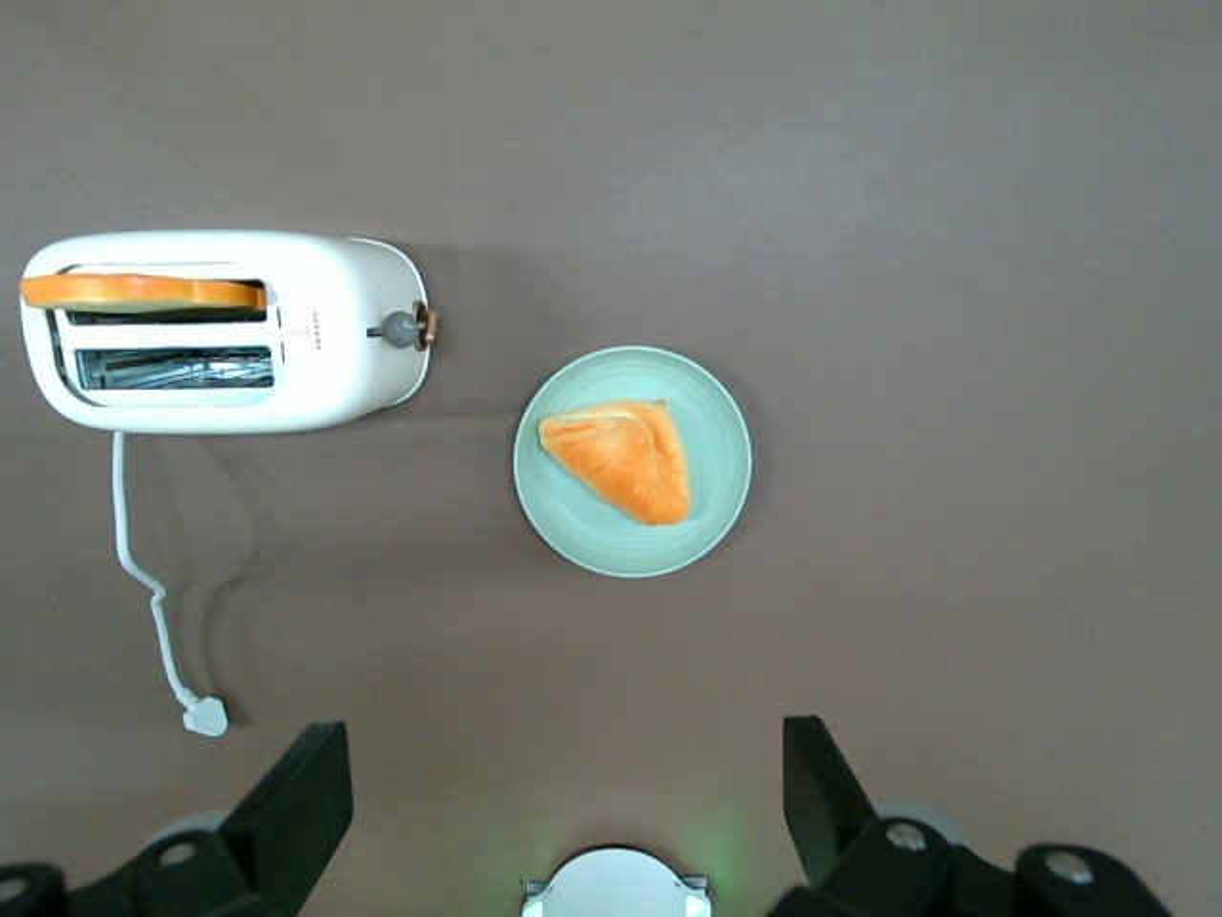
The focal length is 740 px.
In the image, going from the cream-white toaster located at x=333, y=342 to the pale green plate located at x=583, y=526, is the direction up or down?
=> down
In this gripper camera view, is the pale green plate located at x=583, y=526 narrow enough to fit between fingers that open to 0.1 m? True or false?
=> False.
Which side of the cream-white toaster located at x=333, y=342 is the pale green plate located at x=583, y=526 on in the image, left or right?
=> right
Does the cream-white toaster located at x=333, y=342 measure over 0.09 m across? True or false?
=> True.
